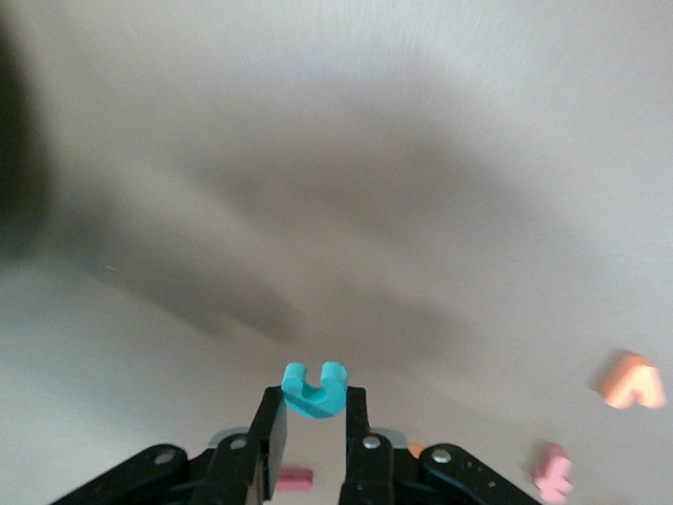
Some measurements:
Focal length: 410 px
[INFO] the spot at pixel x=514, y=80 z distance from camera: 14cm
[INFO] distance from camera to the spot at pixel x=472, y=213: 16cm
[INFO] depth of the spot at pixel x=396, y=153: 15cm
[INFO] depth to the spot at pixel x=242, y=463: 11cm
